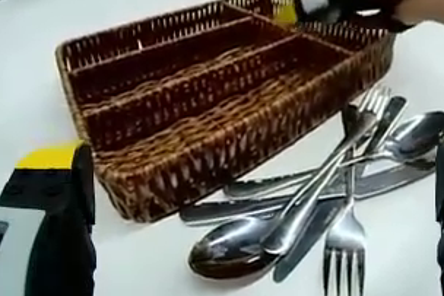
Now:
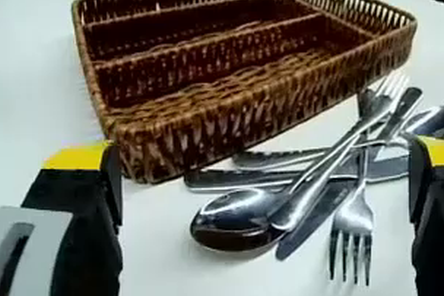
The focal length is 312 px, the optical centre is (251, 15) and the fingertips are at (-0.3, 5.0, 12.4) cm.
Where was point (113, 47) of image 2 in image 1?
[99, 90]
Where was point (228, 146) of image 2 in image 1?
[218, 179]
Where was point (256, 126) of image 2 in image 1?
[242, 156]
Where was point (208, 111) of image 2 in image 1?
[192, 150]
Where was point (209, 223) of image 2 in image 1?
[206, 254]
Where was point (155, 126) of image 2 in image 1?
[144, 169]
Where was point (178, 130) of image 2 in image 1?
[167, 170]
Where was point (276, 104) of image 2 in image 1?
[260, 132]
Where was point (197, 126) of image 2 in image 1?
[185, 164]
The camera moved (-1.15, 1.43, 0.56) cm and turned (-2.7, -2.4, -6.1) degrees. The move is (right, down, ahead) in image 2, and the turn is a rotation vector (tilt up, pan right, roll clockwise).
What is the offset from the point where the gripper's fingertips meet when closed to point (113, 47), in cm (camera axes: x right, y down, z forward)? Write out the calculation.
In image 1: (99, 90)
Lens distortion: too large to triangulate
Depth ≈ 30.2 cm
Right of the camera ≈ -14.5 cm
Down from the camera ≈ 3.4 cm
From the fingertips = (right, down, depth) - fingertips = (-14.5, 3.4, 30.2) - (-0.3, 5.0, 12.4) = (-14.2, -1.6, 17.8) cm
Is that point where the fingertips would close? no
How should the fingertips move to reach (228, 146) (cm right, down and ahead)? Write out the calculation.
In image 1: (218, 179)
Lens distortion: too large to triangulate
Depth ≈ 20.4 cm
Right of the camera ≈ -1.6 cm
Down from the camera ≈ 9.2 cm
From the fingertips = (right, down, depth) - fingertips = (-1.6, 9.2, 20.4) - (-0.3, 5.0, 12.4) = (-1.3, 4.2, 8.0) cm
Is that point where the fingertips would close? no
